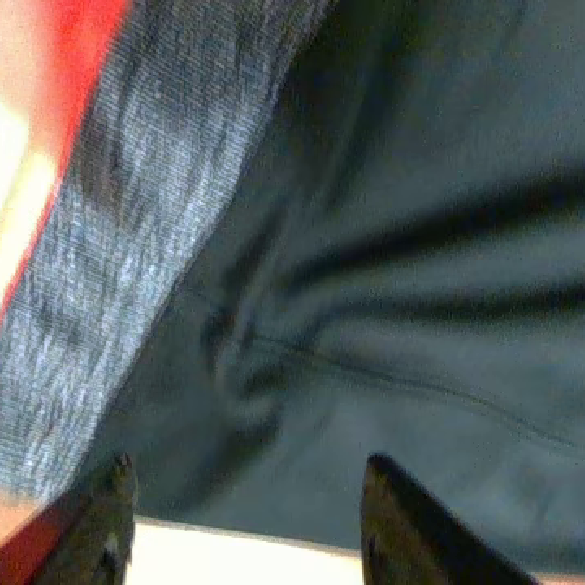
Query: Compute the lateral displacement of the fabric @ (460, 303) from the center of the fingertips. No need to be exact.
Result: Right 7cm.
Query: What's the forward offset of the fabric @ (460, 303) from the fingertips along the tool axis? No need to be exact.
Result: Around 7cm.
